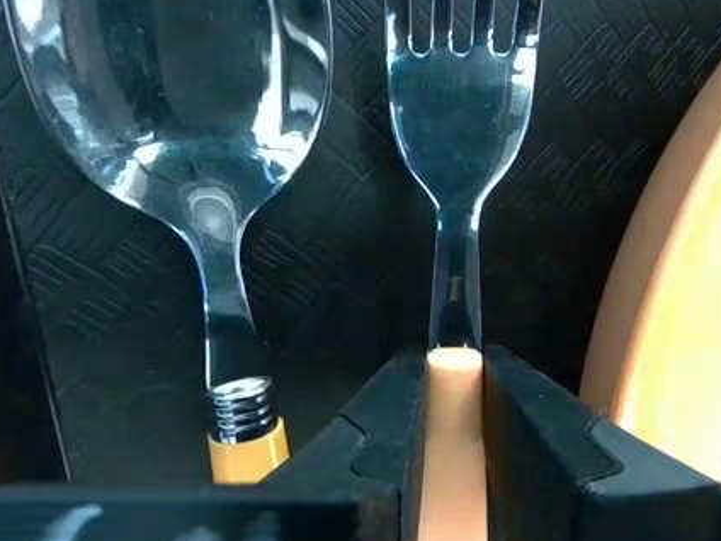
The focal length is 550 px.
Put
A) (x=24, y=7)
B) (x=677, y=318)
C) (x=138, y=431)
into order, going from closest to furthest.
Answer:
(x=24, y=7), (x=138, y=431), (x=677, y=318)

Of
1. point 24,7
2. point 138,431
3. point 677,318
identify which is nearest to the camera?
point 24,7

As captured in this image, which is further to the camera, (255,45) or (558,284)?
(558,284)

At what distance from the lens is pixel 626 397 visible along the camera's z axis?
0.088m

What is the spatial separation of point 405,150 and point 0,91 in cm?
6.0

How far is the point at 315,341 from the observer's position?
0.108m

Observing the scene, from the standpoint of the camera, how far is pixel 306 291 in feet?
0.343

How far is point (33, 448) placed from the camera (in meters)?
0.096

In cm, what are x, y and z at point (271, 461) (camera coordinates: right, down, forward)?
(-1.5, 3.4, 9.8)

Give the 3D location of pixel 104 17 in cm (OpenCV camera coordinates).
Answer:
(-3.5, -3.5, 7.9)

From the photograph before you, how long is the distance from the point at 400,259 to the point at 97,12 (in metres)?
0.062

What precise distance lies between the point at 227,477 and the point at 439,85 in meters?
0.076

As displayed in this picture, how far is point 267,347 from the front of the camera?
4.10 inches

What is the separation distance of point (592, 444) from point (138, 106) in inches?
3.05

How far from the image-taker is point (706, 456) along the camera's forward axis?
140 millimetres

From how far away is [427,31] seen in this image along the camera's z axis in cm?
9.0

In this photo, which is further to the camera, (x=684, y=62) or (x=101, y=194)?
(x=684, y=62)

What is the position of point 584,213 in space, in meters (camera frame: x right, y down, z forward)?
(0.049, -0.013, 0.117)

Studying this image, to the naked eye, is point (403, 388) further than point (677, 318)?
No

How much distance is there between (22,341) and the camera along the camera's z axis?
0.093 m

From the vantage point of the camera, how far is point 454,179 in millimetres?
93

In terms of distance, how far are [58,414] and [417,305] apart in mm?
67

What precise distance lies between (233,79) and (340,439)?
0.180ft
